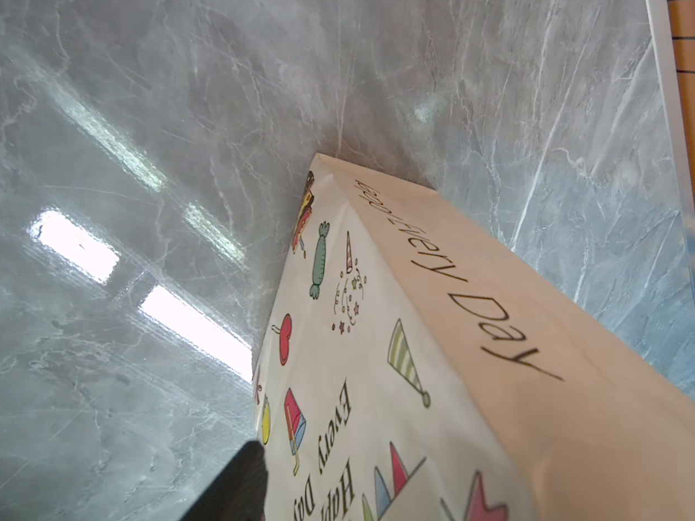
Horizontally speaking, is the paper bag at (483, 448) right of the tool tip? Write 1 for yes and 0 for no.

1

in the cam frame, jaws up or down toward the paper bag
Answer in a sentence.

To point straight at the paper bag, the robot's hand shifts in its camera picture up.

